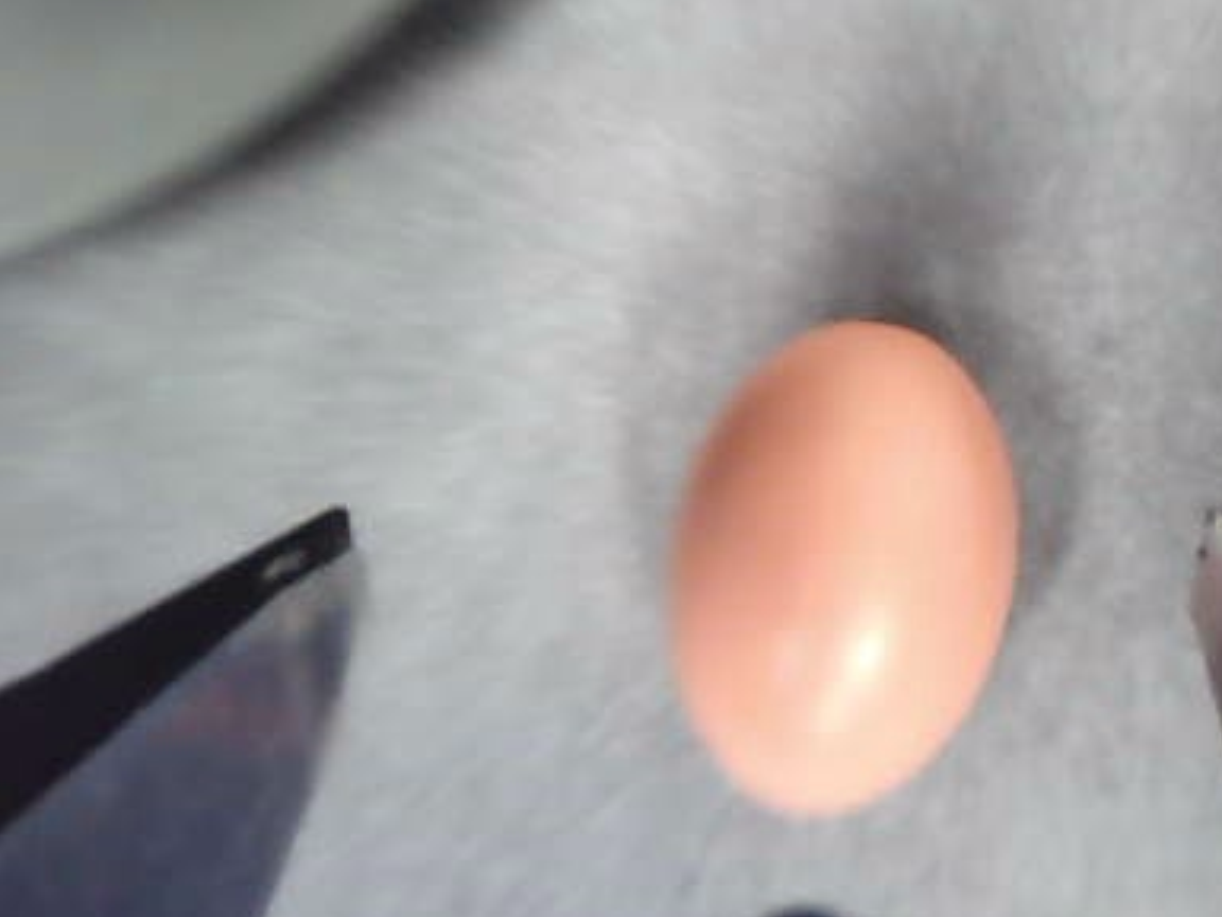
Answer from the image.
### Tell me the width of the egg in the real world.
Around 4.1 cm, I'd say.

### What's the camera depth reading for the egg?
Close to 16.1 cm.

